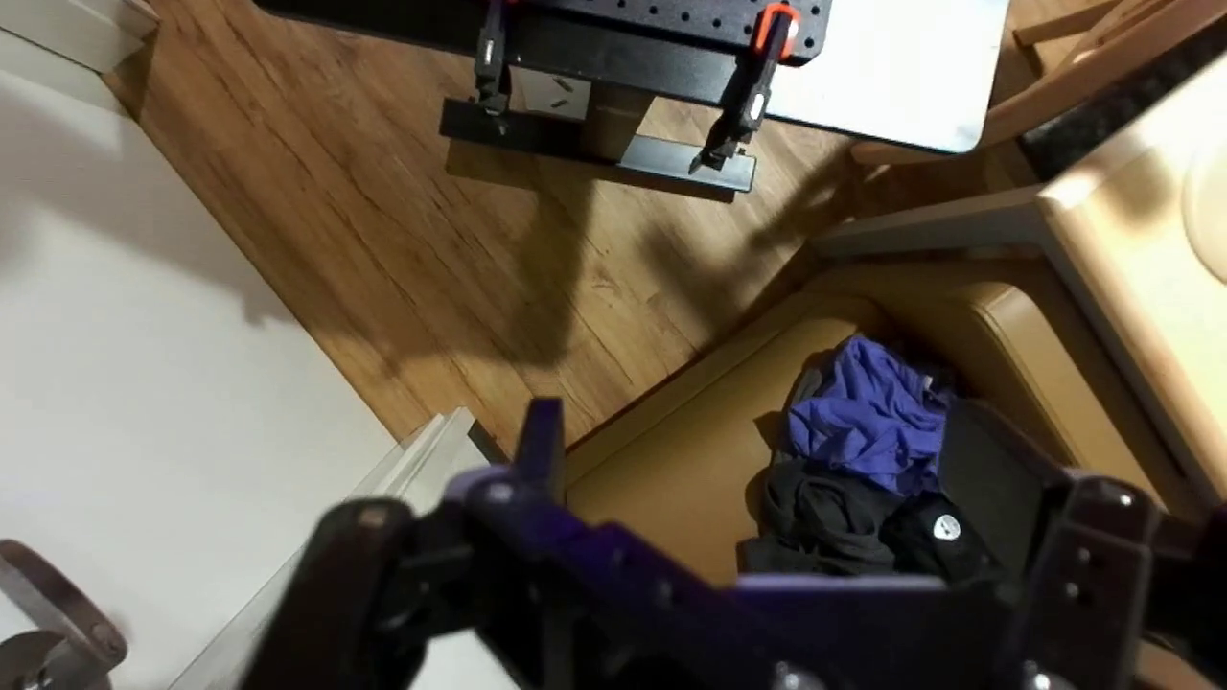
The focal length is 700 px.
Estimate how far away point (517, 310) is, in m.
1.38
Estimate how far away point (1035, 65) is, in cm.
128.6
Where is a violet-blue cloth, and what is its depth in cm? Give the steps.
Location: (867, 429)
Opposite edges: (855, 473), (899, 358)
Size in pixels = sqrt((899 - 855)**2 + (473 - 358)**2) = 123 px
True size ~ 15.9 cm
Depth = focal length * true size / size in pixels = 700 * 15.9 / 123 = 90.5 cm
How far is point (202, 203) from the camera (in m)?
1.31
